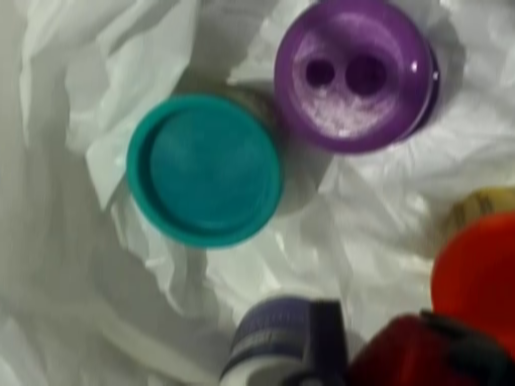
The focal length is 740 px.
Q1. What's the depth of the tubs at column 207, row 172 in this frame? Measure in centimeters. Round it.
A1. 24 cm.

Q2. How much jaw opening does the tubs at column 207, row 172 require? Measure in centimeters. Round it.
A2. 5 cm.

